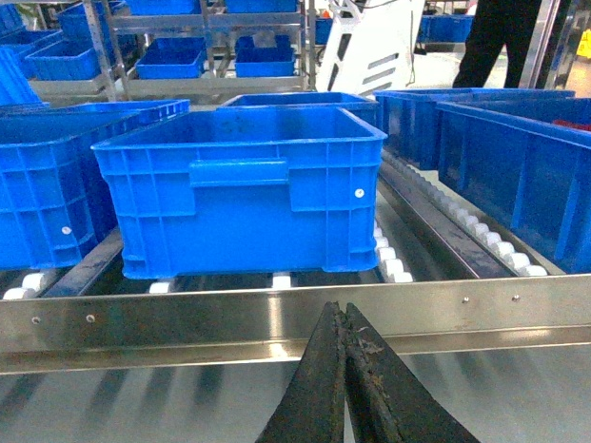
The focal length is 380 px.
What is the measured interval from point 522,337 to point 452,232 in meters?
0.163

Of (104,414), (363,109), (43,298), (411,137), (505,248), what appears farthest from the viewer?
(411,137)

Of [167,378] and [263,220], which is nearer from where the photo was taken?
[263,220]

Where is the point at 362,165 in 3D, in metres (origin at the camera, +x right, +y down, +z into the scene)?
(0.072, -0.061, 0.415)

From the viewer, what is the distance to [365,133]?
0.479 metres

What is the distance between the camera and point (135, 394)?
717mm

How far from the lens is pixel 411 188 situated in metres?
0.729

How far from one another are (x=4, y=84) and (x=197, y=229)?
1.027 meters

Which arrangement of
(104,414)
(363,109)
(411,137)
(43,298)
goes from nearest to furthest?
(43,298)
(104,414)
(363,109)
(411,137)

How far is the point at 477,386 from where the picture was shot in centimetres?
70.9

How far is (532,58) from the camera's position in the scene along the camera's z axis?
1115 mm

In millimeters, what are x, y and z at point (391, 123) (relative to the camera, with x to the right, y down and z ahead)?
(276, -283, 1096)

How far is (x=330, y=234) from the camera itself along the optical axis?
450 mm

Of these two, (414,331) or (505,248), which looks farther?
(505,248)

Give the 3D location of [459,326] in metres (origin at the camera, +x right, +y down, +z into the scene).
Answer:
(0.193, 0.124, 0.443)

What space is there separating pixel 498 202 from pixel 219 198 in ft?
1.538

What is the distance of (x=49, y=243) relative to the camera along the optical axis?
1.602 ft

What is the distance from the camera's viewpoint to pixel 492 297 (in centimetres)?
42.9

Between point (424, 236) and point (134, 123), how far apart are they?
0.596 m

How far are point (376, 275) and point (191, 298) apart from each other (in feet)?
0.782

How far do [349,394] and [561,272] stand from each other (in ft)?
1.867

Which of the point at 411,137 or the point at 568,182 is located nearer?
the point at 568,182

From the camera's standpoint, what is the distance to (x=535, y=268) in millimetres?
473
